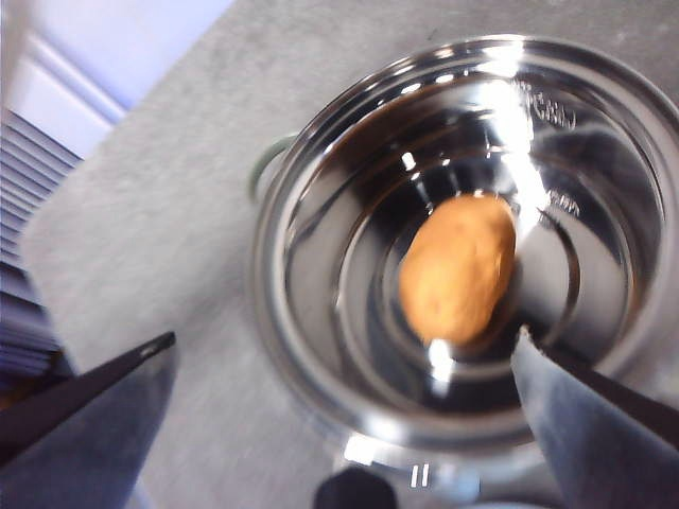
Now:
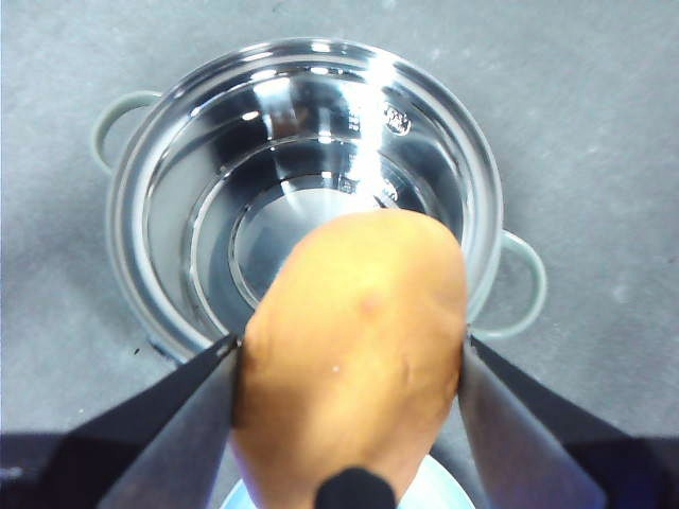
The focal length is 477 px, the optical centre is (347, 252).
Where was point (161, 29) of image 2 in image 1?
[323, 83]
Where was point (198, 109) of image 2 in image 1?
[330, 145]
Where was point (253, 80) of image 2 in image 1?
[380, 105]
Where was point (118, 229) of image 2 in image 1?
[254, 271]
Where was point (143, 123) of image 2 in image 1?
[279, 166]
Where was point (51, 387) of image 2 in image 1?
[226, 426]
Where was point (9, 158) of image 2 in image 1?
[203, 218]
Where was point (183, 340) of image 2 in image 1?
[305, 386]
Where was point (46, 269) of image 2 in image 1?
[226, 314]
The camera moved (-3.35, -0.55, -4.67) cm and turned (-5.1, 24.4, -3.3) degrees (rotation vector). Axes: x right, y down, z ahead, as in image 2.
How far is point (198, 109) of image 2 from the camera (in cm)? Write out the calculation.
In image 1: (330, 145)
Lens distortion: small
Corrected for the turn = (330, 145) rotated by (5.1, -24.4, 3.3) degrees = (115, 76)
Shift in x = 115 - 198 = -83 px
Pixels from centre = 115 - 347 = -232 px
Depth = (focal length * move right - pixels from centre * move ahead) / shift = (477 * (-3.35) - (-232) * (-4.67)) / (-83) = (-1597.95 - 1083.44) / (-83) = -2681.39 / (-83) = 32.3 cm
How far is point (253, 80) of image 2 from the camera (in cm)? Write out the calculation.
In image 1: (380, 105)
Lens distortion: small
Corrected for the turn = (380, 105) rotated by (5.1, -24.4, 3.3) degrees = (178, 42)
Shift in x = 178 - 253 = -75 px
Pixels from centre = 178 - 347 = -169 px
Depth = (focal length * move right - pixels from centre * move ahead) / shift = (477 * (-3.35) - (-169) * (-4.67)) / (-75) = (-1597.95 - 789.23) / (-75) = -2387.18 / (-75) = 31.8 cm
